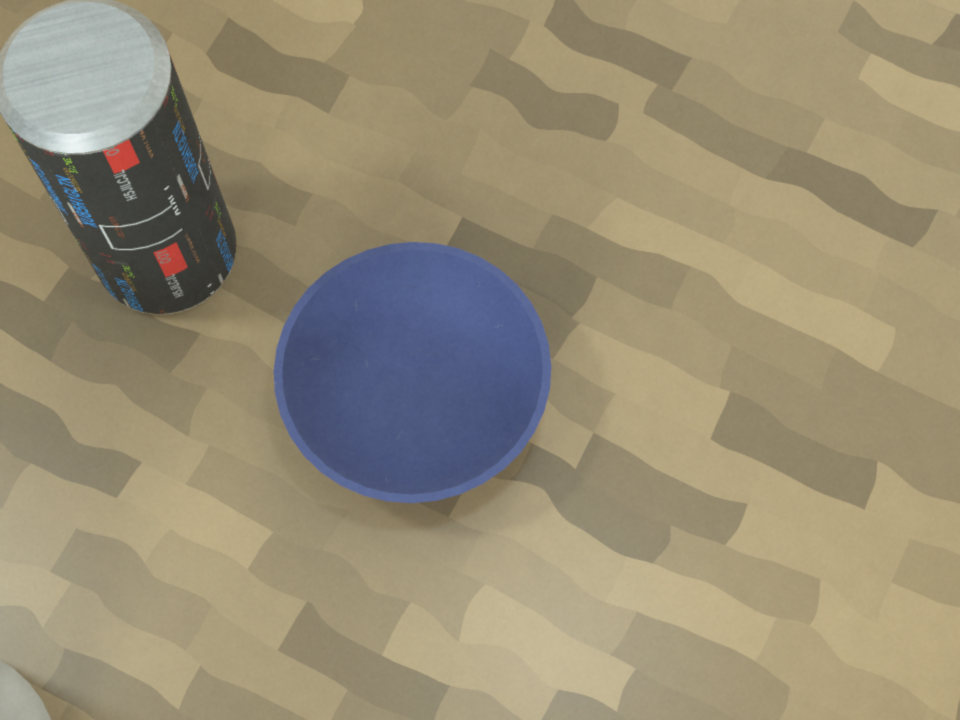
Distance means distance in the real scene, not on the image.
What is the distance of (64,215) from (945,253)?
12.50 inches

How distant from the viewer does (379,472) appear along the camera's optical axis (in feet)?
1.828

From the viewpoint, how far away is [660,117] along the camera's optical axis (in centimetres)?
61.7

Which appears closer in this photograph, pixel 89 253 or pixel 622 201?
pixel 89 253

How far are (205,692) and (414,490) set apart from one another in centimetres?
9.8

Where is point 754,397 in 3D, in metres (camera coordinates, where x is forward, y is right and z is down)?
(0.577, 0.099, 0.014)

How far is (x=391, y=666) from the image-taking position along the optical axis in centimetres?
54.5

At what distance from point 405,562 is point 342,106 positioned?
182 mm

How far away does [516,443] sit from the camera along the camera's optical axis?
0.541 m

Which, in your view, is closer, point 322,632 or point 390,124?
point 322,632

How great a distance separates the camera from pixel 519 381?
564mm

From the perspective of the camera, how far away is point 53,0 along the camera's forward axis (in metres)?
0.639

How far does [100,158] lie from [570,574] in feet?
0.698

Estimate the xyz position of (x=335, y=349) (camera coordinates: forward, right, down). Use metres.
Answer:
(0.575, -0.052, -0.004)

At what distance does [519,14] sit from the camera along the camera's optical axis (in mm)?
634

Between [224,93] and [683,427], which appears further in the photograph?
[224,93]

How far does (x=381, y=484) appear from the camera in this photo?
54.7 centimetres

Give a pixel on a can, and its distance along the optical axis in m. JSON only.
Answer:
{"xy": [119, 152], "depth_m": 0.474}
